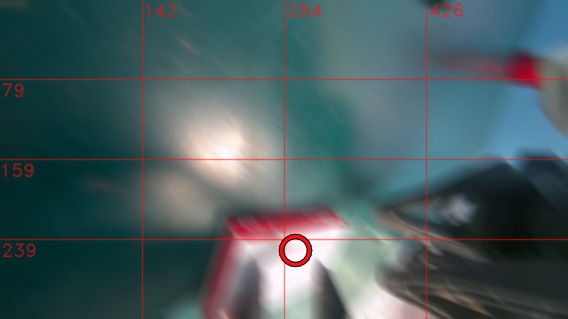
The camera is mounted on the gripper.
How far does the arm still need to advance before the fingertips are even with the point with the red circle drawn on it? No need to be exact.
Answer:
13 millimeters
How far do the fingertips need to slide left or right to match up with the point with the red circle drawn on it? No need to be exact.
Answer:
4 millimeters right
